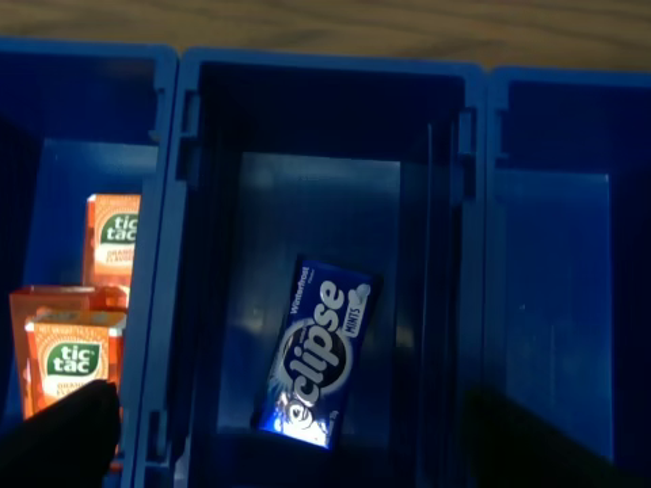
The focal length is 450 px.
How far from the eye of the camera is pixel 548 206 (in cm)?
22.5

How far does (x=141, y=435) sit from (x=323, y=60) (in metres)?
0.13

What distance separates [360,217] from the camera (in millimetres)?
220

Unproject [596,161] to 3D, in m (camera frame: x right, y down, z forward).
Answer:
(0.125, -0.038, 0.214)

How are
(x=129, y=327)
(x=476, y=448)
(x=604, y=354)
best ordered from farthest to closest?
(x=604, y=354)
(x=129, y=327)
(x=476, y=448)

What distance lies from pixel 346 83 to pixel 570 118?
89 millimetres

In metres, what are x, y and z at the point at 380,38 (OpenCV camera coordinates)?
(0.028, -0.108, 0.236)

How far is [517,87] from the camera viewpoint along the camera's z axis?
156 millimetres

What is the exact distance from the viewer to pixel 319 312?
0.20m

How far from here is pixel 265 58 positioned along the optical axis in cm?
14.6

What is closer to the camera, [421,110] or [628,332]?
[421,110]

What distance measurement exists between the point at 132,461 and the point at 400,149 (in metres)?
0.16

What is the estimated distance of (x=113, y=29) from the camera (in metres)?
0.23

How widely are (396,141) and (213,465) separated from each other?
0.526 feet

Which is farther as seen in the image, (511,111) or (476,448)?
(511,111)

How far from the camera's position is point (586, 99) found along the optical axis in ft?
0.54

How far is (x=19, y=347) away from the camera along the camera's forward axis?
17.1cm

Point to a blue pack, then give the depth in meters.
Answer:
(318, 344), 0.198 meters
